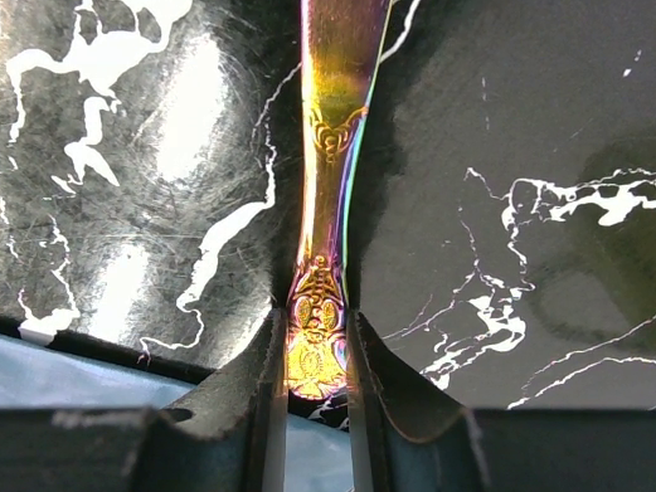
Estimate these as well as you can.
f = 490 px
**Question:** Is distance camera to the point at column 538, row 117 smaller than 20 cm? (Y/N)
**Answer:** Y

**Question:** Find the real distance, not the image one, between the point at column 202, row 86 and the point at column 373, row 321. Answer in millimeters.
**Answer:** 88 mm

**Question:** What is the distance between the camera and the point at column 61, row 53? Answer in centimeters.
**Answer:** 9.9 cm

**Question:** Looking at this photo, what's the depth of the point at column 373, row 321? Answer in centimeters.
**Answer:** 15.7 cm

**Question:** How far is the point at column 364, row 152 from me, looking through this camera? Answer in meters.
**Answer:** 0.116 m

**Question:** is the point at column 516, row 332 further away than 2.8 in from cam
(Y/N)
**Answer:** Y

